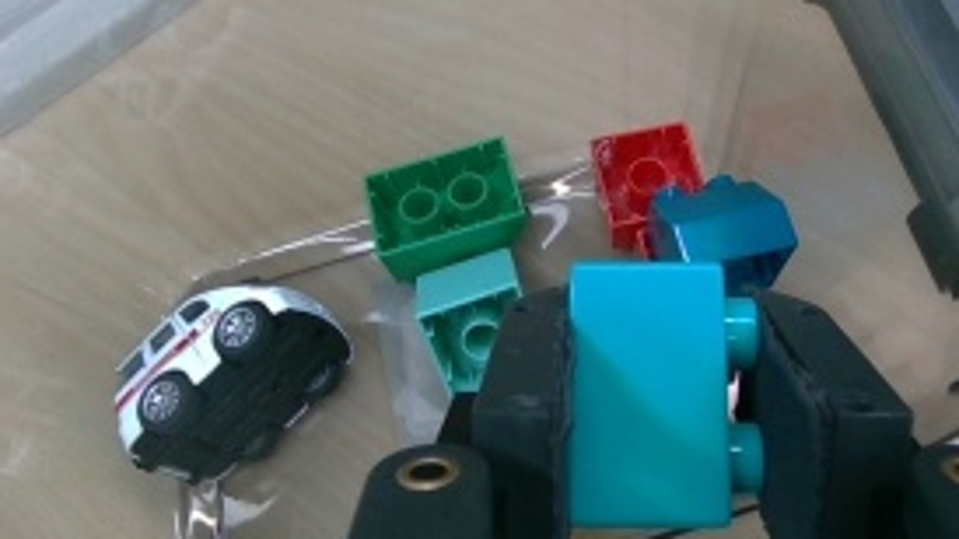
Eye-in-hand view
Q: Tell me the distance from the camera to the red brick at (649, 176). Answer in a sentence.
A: It's about 24.2 centimeters away.
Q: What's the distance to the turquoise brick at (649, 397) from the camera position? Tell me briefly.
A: About 9.2 centimeters.
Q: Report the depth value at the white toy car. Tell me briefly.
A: Estimated at 20.8 centimeters.
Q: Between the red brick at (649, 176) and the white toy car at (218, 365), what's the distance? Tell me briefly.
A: About 13.8 centimeters, straight-line.
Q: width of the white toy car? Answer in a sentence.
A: My estimate is 6.4 centimeters.
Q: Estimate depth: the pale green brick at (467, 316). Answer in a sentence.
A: That's 22.7 centimeters.
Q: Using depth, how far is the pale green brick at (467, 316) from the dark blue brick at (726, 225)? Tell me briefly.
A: Roughly 8.1 centimeters in a straight line.
